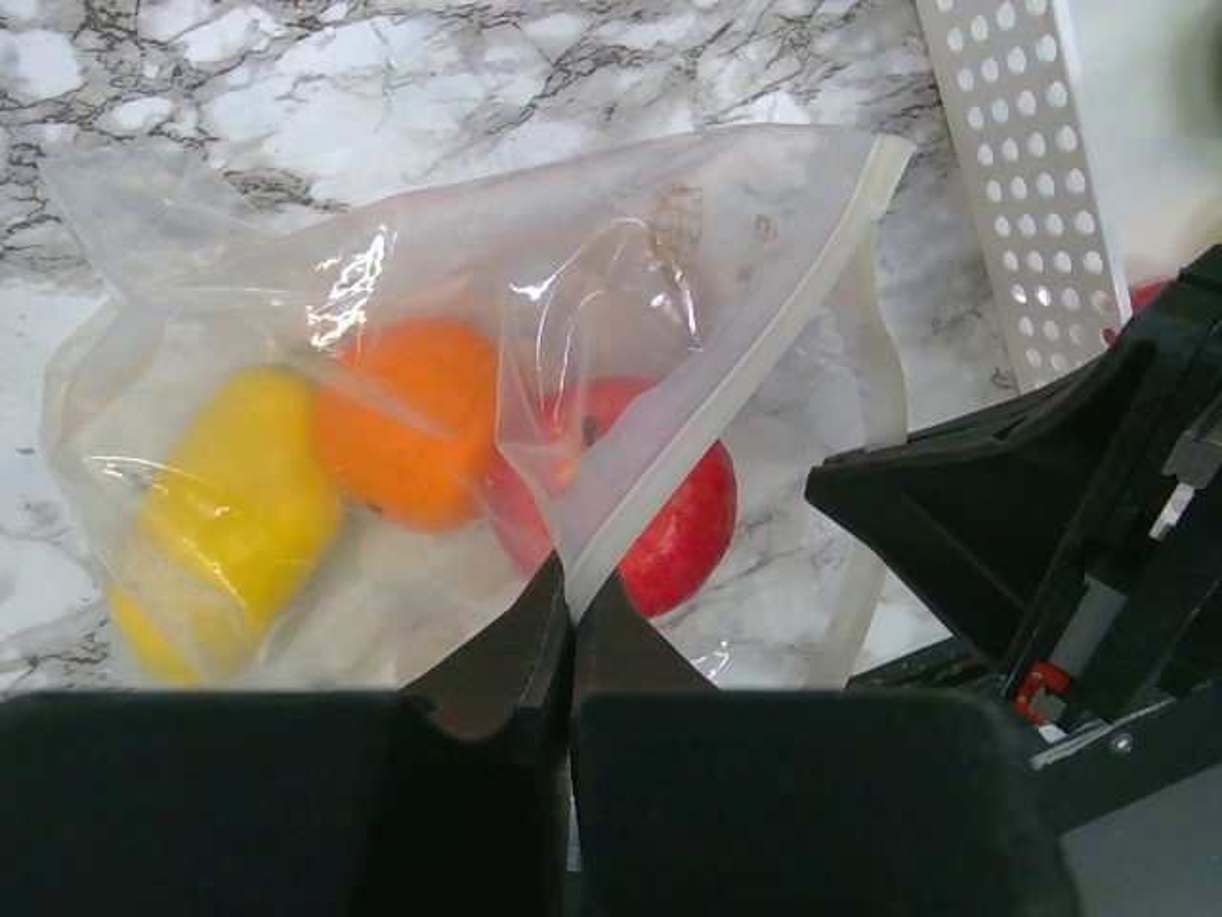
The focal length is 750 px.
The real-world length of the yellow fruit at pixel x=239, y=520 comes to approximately 10.6 centimetres.
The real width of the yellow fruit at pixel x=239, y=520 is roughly 6.4 centimetres.
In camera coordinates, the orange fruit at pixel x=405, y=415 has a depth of 24.4 centimetres.
